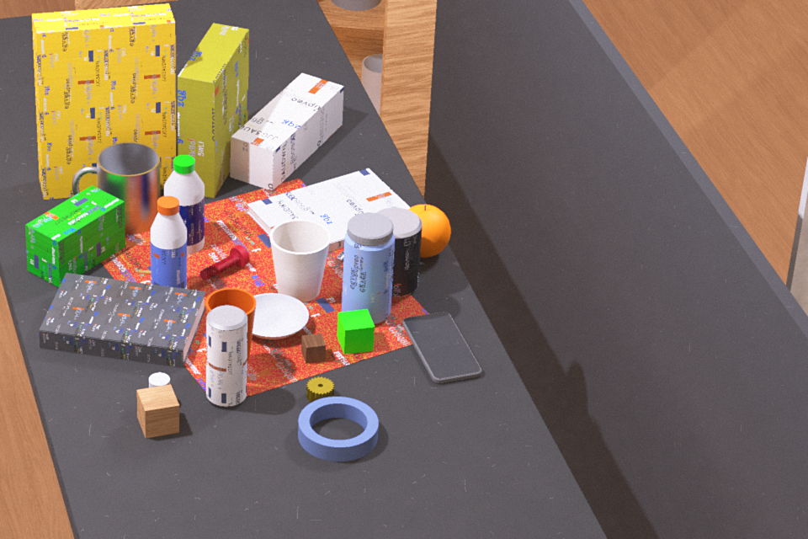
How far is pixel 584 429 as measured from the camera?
3.811m

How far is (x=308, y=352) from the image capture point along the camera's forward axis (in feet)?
10.834

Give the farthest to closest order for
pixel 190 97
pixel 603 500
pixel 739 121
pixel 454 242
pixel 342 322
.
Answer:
pixel 739 121 > pixel 454 242 > pixel 603 500 > pixel 190 97 > pixel 342 322

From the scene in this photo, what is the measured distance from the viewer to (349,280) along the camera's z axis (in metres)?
3.351

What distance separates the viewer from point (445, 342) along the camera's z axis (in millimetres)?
3353

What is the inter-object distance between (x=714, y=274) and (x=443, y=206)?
123.3 centimetres

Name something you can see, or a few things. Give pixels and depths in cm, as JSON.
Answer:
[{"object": "can", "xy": [226, 355], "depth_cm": 317.3}, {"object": "block", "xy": [313, 348], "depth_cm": 330.0}]

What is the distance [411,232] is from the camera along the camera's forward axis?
3.388 meters

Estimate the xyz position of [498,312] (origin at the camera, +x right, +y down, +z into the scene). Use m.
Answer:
(0.161, 0.072, 4.162)

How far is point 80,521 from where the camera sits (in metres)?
3.032

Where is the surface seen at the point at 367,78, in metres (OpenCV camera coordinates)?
(-0.080, -0.417, 5.349)

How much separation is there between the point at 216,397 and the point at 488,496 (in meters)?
0.389

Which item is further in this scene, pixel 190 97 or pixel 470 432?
pixel 190 97

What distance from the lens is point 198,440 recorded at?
3170 mm

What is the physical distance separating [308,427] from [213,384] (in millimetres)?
144

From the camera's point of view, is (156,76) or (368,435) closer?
(368,435)

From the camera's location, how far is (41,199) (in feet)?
11.828

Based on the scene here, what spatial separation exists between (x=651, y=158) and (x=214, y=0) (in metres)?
1.028
